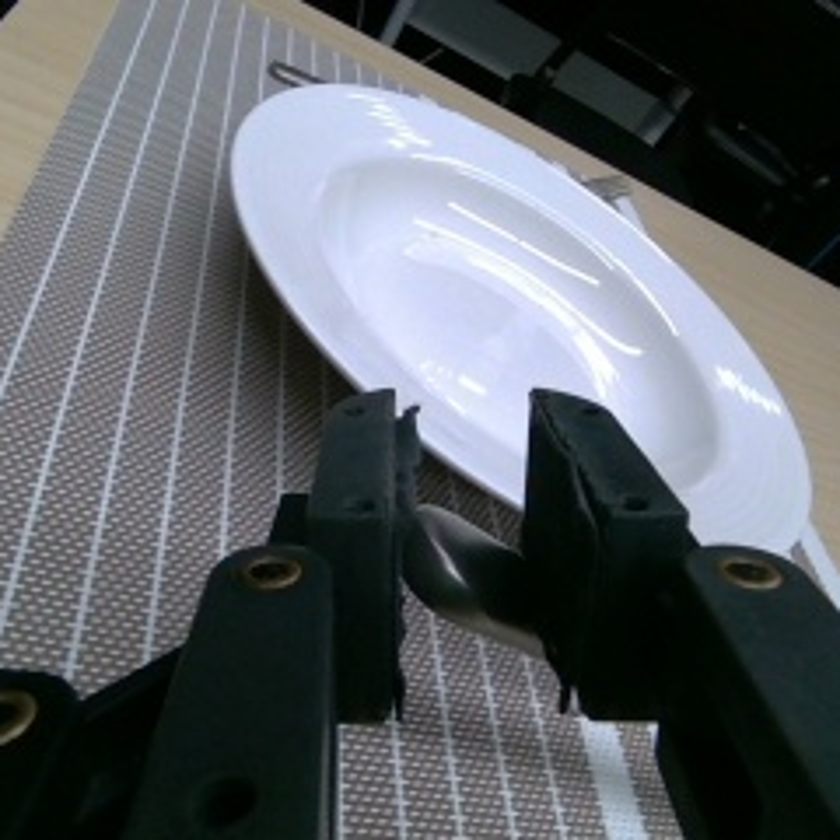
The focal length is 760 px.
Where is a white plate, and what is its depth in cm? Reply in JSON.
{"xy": [467, 278], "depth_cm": 29.0}
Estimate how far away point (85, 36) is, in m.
0.284
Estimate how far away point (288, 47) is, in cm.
37.3
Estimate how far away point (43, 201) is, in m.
0.211
